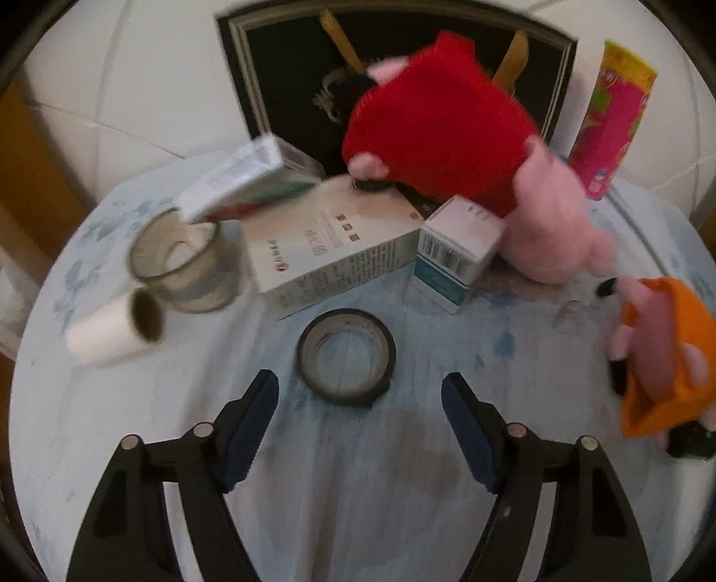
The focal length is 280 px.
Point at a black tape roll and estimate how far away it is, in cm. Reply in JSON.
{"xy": [334, 322], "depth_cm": 16.6}
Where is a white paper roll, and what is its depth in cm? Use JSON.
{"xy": [120, 318], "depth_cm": 15.1}
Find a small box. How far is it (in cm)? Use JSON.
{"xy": [314, 245], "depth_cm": 16.4}
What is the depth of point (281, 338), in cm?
17.3
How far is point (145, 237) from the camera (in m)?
0.182
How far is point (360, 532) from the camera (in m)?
0.114
